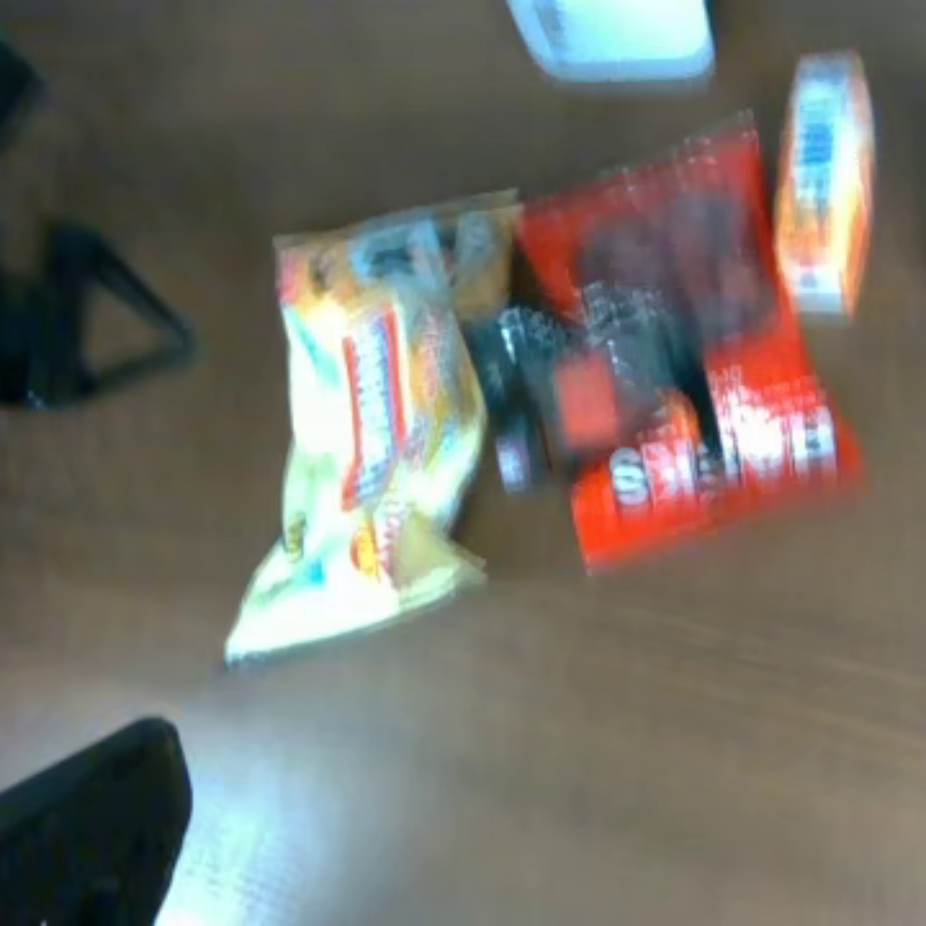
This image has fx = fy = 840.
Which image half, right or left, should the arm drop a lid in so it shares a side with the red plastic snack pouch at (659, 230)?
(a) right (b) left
a
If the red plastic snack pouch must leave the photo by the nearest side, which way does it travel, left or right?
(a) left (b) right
b
